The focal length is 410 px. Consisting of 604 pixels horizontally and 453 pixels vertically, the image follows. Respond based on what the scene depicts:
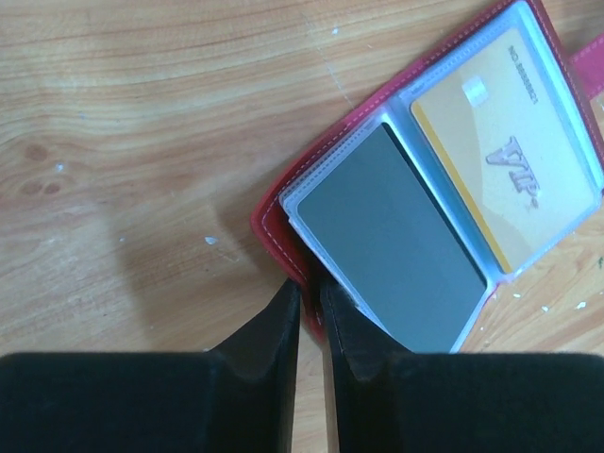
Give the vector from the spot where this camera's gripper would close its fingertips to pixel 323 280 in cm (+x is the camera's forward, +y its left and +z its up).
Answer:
(-1.0, -0.3, 0.1)

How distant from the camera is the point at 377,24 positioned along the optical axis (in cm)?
15.6

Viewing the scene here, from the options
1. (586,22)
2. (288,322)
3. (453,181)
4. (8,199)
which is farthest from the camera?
(586,22)

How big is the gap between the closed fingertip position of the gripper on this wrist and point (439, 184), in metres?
0.061

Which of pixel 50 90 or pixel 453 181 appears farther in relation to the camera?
pixel 453 181

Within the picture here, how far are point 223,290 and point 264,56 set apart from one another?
0.275 feet

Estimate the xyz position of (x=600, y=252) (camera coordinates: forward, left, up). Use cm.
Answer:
(20.9, -15.9, -1.4)

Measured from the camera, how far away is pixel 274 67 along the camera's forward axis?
14.5cm

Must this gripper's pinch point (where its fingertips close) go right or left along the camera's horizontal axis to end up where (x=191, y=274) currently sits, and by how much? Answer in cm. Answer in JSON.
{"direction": "left", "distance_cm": 4.2}

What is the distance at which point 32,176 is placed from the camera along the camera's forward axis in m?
0.125

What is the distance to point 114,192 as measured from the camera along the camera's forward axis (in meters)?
0.132

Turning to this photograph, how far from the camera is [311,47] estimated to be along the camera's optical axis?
5.85 inches

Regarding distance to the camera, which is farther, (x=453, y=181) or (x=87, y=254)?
(x=453, y=181)

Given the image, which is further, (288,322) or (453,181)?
(453,181)

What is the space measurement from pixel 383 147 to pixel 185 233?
7.7 cm

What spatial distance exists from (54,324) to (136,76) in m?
0.083

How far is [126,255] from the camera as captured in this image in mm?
135

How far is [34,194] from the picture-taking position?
12.5 cm

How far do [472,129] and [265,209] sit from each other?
0.282 feet

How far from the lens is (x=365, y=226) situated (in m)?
0.145

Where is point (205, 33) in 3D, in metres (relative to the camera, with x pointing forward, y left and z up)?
(0.137, 0.032, 0.064)

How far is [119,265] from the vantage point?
135 millimetres

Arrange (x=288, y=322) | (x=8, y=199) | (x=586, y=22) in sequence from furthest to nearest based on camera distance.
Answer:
(x=586, y=22), (x=8, y=199), (x=288, y=322)

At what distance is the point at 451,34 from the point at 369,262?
0.334ft

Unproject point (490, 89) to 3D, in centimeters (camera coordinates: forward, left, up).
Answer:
(15.6, -7.3, 5.3)

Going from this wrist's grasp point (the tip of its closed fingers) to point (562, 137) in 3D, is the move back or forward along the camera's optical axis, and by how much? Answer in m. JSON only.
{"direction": "forward", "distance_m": 0.018}

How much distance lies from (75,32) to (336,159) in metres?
0.090
